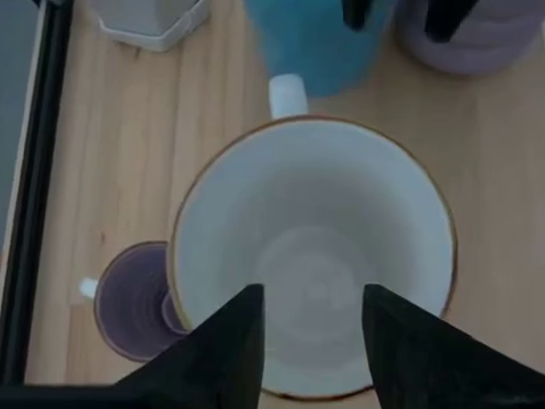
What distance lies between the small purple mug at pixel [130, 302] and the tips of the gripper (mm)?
approximately 264 mm

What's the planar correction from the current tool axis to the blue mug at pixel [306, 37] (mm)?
right 2 mm, up 74 mm

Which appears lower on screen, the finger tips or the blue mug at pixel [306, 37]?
the finger tips

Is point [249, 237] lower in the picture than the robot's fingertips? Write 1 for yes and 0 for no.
0

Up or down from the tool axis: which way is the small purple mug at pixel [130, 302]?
down

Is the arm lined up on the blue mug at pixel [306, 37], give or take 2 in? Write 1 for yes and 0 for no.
0

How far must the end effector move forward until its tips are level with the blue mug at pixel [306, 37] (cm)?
approximately 14.7 cm

